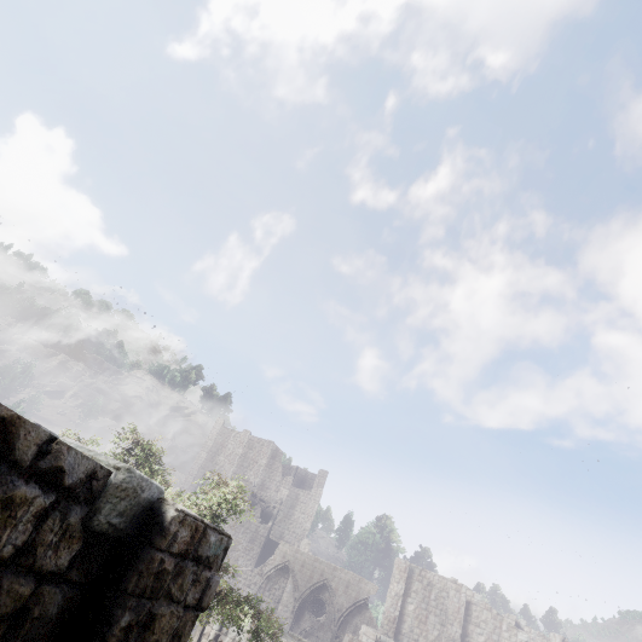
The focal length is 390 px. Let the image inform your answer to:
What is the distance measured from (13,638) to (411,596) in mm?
40918

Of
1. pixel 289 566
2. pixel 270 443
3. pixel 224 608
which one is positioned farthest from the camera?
pixel 270 443

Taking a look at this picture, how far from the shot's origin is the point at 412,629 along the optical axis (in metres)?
33.3

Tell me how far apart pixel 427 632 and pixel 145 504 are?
40352mm

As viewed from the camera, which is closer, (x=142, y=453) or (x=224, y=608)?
(x=224, y=608)

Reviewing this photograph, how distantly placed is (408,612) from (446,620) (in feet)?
10.6

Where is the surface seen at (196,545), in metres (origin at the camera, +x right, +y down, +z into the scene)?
(-1.17, 2.11, 3.53)

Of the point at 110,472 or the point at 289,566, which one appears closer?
the point at 110,472

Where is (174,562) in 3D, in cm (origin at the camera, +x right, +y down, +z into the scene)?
(-127, 210, 326)

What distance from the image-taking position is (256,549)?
4684cm

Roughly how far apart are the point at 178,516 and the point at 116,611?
0.72 meters

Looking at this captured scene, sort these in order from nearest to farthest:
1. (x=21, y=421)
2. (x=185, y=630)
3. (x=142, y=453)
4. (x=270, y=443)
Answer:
(x=21, y=421), (x=185, y=630), (x=142, y=453), (x=270, y=443)

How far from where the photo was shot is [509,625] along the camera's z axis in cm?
3224

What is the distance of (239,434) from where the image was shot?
63669 millimetres

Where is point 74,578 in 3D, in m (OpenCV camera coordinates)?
(-1.80, 1.88, 2.71)

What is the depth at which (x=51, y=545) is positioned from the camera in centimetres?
250

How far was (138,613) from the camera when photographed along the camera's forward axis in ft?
9.63

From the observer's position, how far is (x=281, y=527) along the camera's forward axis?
186ft

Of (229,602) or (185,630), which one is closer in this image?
(185,630)

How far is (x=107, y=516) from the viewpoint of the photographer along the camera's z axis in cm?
282

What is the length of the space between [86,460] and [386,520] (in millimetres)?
83871

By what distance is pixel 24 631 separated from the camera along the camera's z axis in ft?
7.91

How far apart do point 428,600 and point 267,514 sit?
26217 mm
